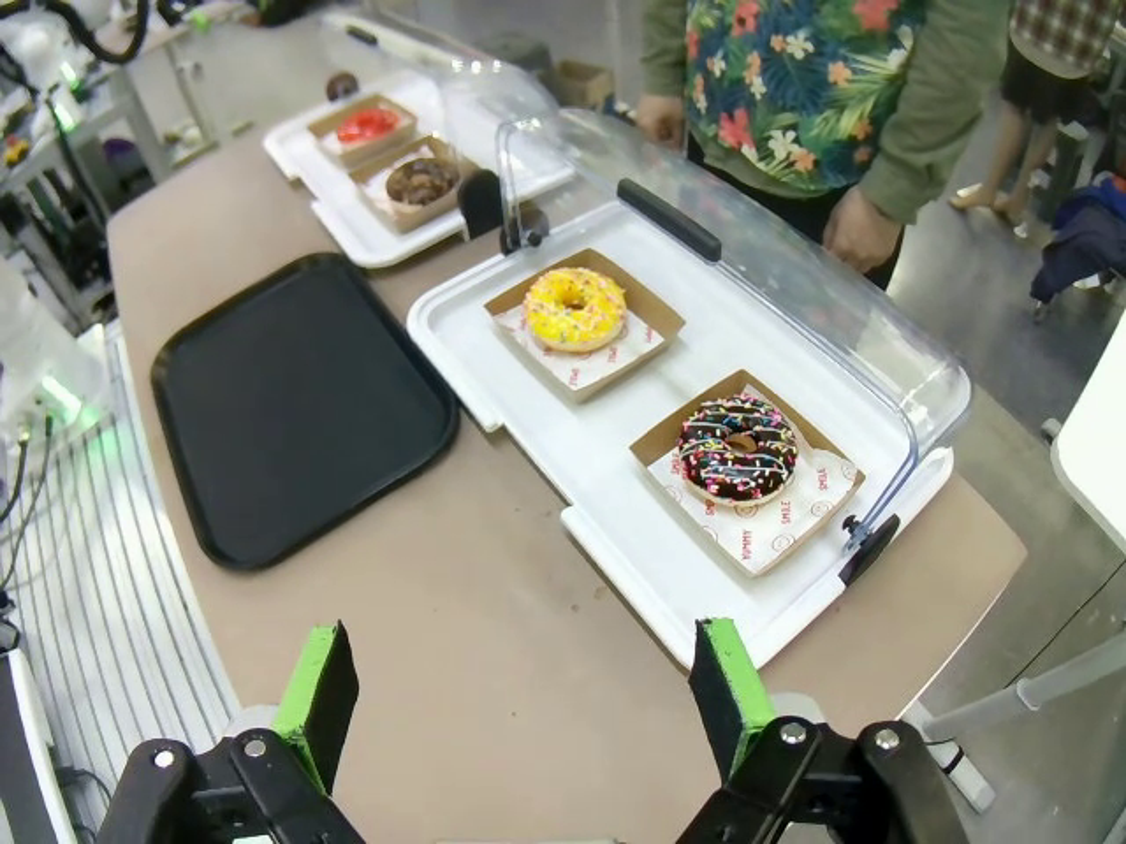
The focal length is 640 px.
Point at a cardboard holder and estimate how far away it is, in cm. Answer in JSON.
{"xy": [646, 306], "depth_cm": 58.6}
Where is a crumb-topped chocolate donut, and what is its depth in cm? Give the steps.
Position in the image: (748, 473)
Opposite edges: (677, 453), (797, 445)
Size in pixels = √((797 − 677)² + (453 − 445)²) = 120 px
True size ≈ 9.4 cm
Depth = focal length × true size ÷ size in pixels = 640 × 9.4 ÷ 120 = 50.1 cm
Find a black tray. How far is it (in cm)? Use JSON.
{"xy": [303, 405], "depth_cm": 57.7}
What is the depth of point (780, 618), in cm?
41.1
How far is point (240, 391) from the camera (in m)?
0.594
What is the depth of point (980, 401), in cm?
156.2
